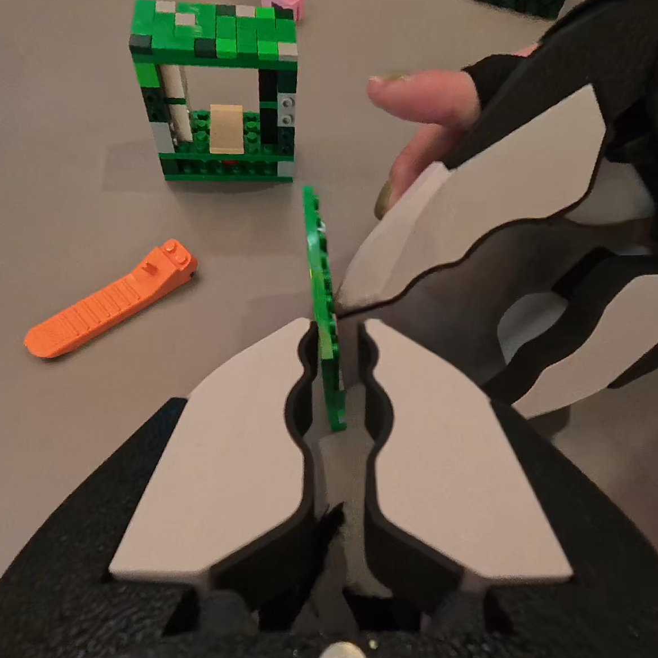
From where this photo was taken, how far away is the surface at (x=67, y=254) in centimeters? Round it.
about 21 centimeters
What's the distance to the surface at (x=613, y=168) from the camera position in centimeters? Round it.
about 15 centimeters
Camera-to-surface at (x=428, y=61) range in centimeters? Round it.
about 31 centimeters
Which one is closer up, the surface at (x=616, y=286) or the surface at (x=154, y=267)?
the surface at (x=616, y=286)
Distance of the surface at (x=142, y=374) from camera < 30 centimeters?
yep
If I'm looking through this camera, how far away is the surface at (x=15, y=255) in centimeters? Round it.
about 20 centimeters
how far is it the surface at (x=428, y=61) to the surface at (x=613, y=168)
Use centimeters. Round it.
about 21 centimeters
